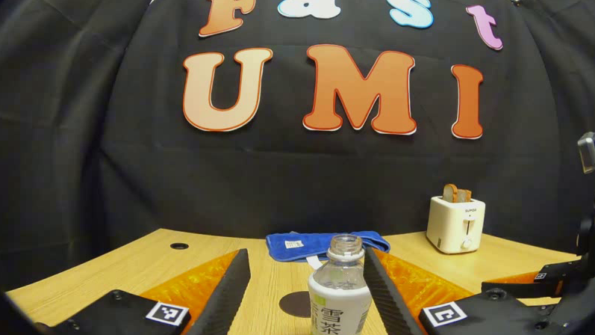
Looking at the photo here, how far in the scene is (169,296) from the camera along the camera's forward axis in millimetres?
82

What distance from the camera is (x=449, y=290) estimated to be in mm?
79

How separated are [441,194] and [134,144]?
1069 mm

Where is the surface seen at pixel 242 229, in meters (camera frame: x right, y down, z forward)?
(-0.174, 0.222, 0.717)

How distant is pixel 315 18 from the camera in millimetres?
690

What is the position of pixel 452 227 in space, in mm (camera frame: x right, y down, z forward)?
(403, 188, 513)

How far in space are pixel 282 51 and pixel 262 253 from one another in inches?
27.50

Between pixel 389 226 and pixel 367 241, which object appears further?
pixel 389 226

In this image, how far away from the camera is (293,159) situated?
69.0 centimetres

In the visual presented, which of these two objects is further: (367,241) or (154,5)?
(154,5)

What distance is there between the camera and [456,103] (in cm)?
65.9

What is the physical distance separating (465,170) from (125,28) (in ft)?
4.90

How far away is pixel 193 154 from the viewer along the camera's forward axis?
2.288 ft

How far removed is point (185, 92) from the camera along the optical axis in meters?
0.70

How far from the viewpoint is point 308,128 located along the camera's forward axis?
676 millimetres

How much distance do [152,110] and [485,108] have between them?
118.9cm

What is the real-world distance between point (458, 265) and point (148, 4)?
1.68 m

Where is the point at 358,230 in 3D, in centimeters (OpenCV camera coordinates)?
(19.1, 22.9, 71.3)

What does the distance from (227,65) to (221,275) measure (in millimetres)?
762

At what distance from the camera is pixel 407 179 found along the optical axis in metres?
0.69
